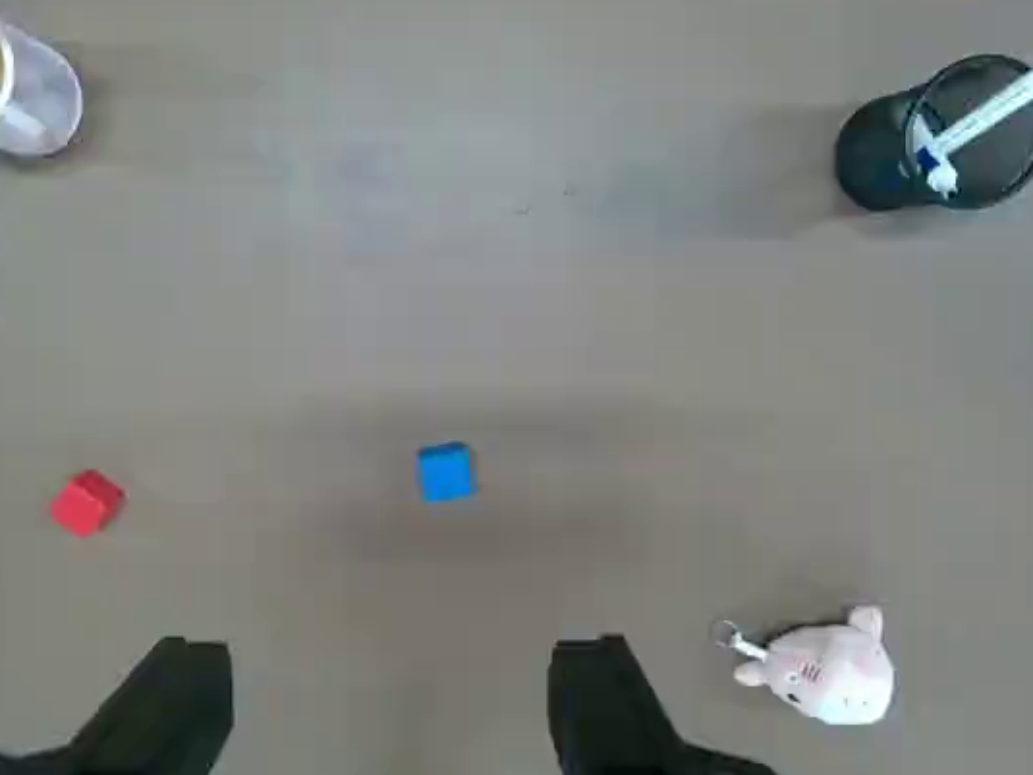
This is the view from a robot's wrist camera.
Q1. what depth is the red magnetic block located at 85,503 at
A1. 22.4 inches.

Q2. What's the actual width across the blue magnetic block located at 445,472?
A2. 1.8 inches.

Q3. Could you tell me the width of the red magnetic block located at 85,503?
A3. 2.0 inches.

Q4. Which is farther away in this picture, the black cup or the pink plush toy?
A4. The pink plush toy.

